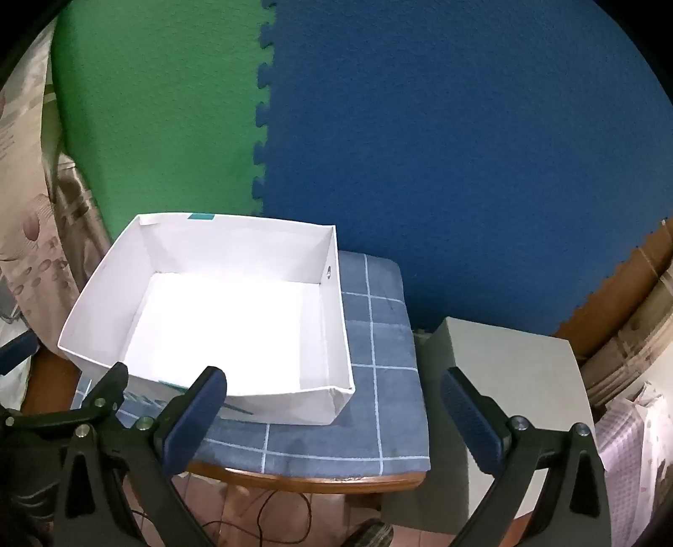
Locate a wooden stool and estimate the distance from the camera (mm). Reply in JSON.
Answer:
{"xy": [303, 480], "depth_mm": 220}

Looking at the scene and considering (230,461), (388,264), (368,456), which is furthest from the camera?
(388,264)

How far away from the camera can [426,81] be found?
27.3 centimetres

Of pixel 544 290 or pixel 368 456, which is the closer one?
pixel 368 456

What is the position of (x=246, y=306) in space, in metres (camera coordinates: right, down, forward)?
(-0.125, 0.022, 0.357)

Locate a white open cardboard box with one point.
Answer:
[97,303]

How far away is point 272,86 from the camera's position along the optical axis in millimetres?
309

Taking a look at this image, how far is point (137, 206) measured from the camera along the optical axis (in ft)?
1.557

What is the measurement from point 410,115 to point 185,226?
0.371 metres

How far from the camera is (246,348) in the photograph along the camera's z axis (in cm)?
31.6

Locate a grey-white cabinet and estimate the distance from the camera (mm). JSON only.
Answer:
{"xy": [505, 379], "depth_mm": 394}

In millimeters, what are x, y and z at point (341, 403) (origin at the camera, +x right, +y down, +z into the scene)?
(7, 97, 211)

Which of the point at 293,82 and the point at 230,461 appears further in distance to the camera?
the point at 293,82

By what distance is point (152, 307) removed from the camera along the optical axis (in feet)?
1.043

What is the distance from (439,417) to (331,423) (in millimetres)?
248

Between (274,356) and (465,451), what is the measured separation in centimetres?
31.5

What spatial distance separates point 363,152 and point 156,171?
43.5 cm

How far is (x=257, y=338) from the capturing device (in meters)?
0.329

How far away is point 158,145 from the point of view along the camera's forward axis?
38.0 cm

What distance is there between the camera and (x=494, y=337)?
1.510 feet

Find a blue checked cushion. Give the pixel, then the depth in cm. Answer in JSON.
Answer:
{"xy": [379, 370], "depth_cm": 33.2}
